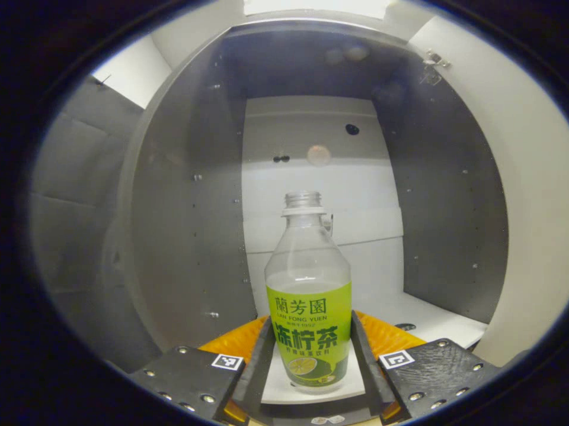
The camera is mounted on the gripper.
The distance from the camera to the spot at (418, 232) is 33 cm.
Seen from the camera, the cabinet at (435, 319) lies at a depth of 21 cm.
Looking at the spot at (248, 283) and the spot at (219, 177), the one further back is the spot at (248, 283).
